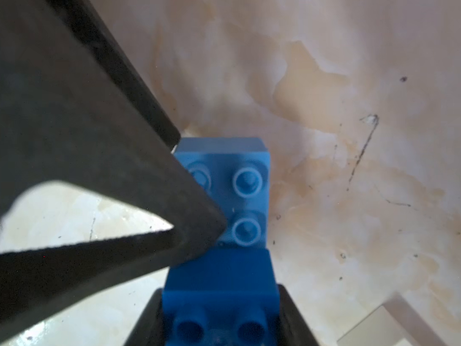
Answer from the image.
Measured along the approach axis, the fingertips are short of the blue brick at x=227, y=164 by 13 millimetres.
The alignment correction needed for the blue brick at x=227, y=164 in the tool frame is 1 millimetre right and 43 millimetres up.
